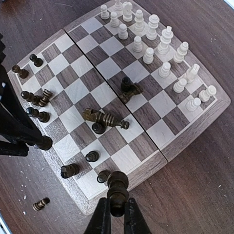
Work out how far the board located at [73, 125] is from the camera's viewpoint.
Answer:
9.2 inches.
Please give distance of the board located at [73, 125] from the surface at [151, 164].
Answer:
4.8 inches.
How far away from the viewer does the surface at [151, 164] sit?
Answer:
8.5 inches.
Estimate the distance that separates the surface at [165, 135] and the surface at [19, 47].
Answer:
13.5 inches.
How far back from the lens is the surface at [50, 204]?
Answer:
9.4 inches.
